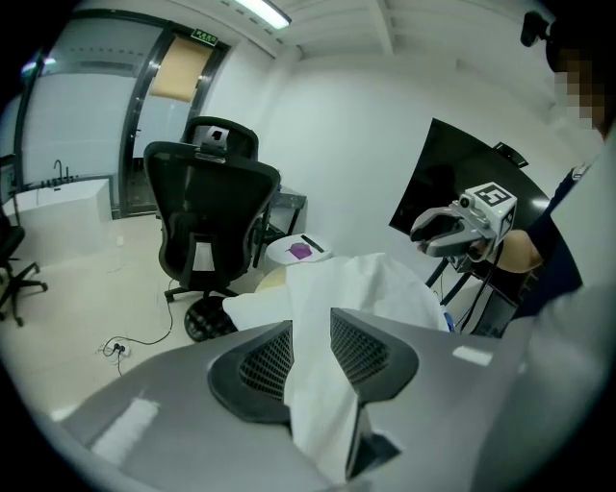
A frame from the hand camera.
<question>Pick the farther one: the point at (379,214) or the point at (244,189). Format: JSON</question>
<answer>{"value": "point at (379,214)"}</answer>
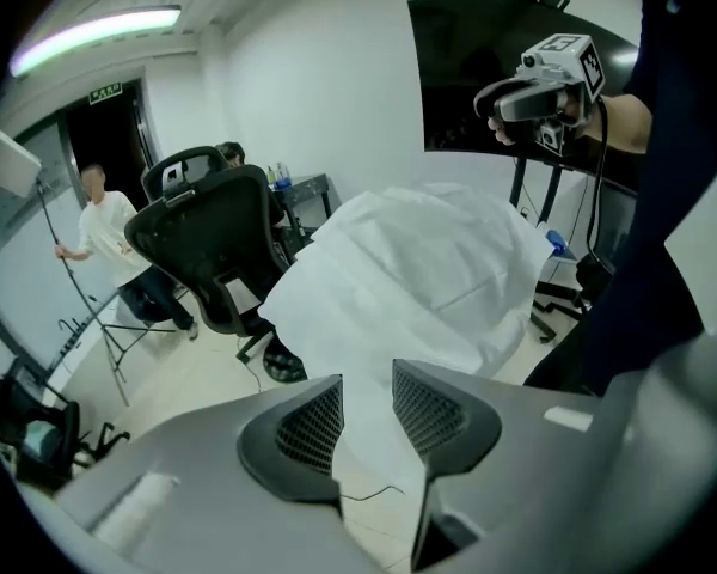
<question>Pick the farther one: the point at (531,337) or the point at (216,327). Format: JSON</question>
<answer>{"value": "point at (531,337)"}</answer>
